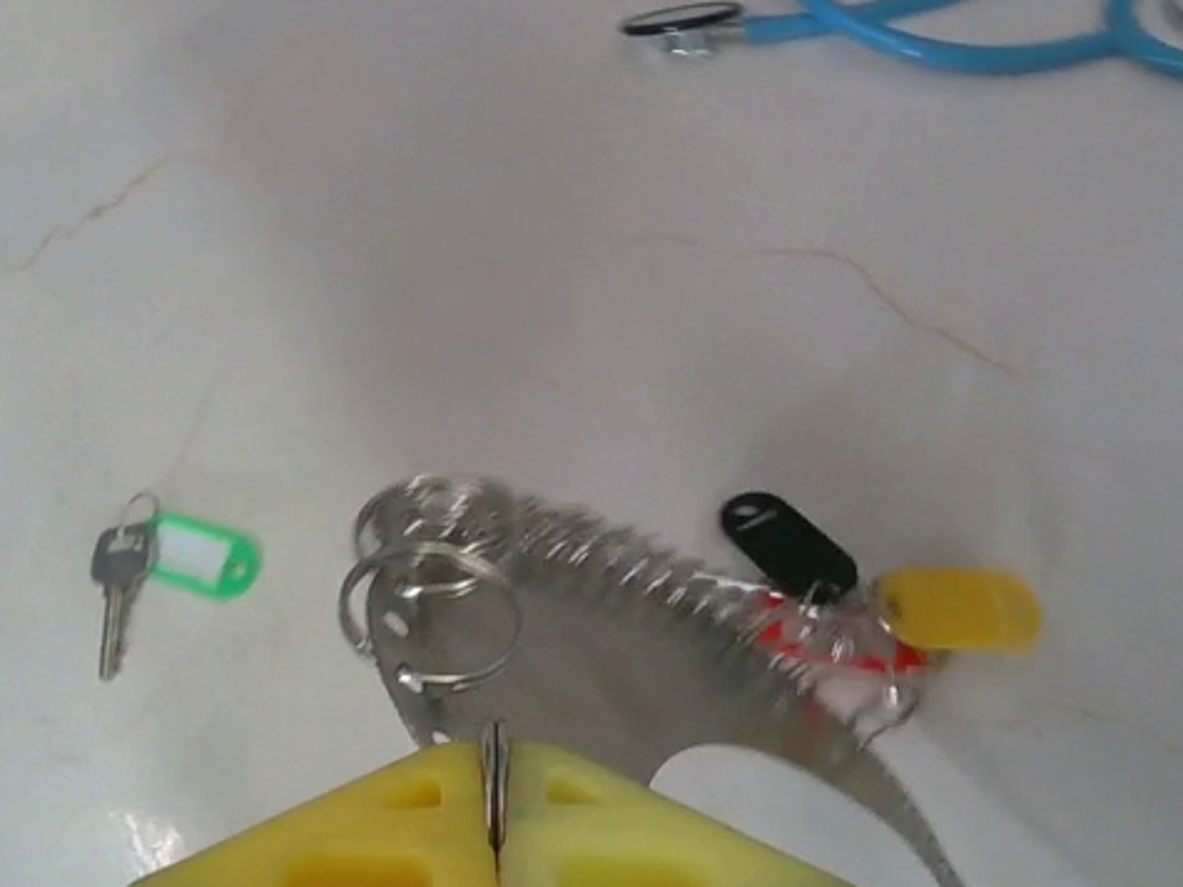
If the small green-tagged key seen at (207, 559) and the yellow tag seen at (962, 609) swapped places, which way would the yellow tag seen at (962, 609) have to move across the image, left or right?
left
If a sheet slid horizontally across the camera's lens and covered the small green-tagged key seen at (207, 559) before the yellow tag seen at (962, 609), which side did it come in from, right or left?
left
